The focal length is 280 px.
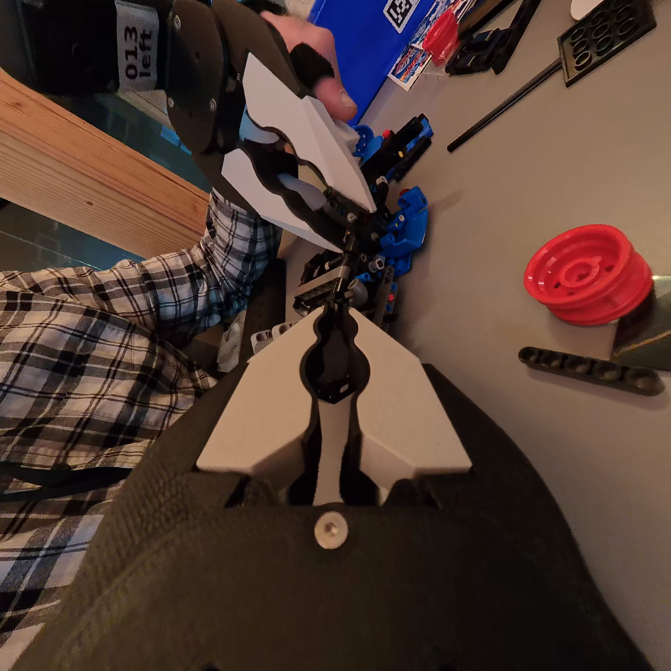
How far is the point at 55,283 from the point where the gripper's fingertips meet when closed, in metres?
0.387

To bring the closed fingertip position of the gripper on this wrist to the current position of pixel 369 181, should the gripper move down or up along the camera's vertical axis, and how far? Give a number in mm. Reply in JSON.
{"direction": "up", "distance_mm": 85}

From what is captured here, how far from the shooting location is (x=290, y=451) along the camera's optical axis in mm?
68

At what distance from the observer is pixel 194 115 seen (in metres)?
0.179

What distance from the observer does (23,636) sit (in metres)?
0.187

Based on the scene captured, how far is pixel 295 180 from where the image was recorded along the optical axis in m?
0.203

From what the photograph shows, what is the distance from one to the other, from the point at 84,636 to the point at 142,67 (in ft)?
0.807

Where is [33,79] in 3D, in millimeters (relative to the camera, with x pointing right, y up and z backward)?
(-134, 113, -124)

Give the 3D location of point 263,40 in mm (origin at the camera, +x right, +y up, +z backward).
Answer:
(-36, 148, -141)

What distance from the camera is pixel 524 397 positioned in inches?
4.62

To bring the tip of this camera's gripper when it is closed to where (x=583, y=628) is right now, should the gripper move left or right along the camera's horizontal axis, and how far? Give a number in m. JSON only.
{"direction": "right", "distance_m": 0.034}

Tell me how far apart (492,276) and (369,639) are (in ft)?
0.501

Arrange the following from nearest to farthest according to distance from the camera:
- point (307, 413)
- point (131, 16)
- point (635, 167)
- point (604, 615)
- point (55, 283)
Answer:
1. point (604, 615)
2. point (307, 413)
3. point (635, 167)
4. point (131, 16)
5. point (55, 283)

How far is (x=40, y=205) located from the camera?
617 millimetres

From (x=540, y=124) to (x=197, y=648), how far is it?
239 millimetres

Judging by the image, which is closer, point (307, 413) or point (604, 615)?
point (604, 615)

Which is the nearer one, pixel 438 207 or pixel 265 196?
pixel 265 196

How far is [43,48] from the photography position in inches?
4.74

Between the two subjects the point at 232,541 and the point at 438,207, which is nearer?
the point at 232,541

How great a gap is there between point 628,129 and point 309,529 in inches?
7.54

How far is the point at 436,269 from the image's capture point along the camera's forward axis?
0.182m

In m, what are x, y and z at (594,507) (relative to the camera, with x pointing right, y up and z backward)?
(0.083, -0.055, -0.091)

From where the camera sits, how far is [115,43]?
144 mm

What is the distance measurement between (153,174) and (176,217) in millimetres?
127

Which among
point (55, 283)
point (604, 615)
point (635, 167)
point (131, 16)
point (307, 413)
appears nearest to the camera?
point (604, 615)

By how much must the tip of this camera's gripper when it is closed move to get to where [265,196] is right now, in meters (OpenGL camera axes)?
(-0.045, 0.074, -0.027)

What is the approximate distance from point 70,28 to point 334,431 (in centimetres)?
25.1
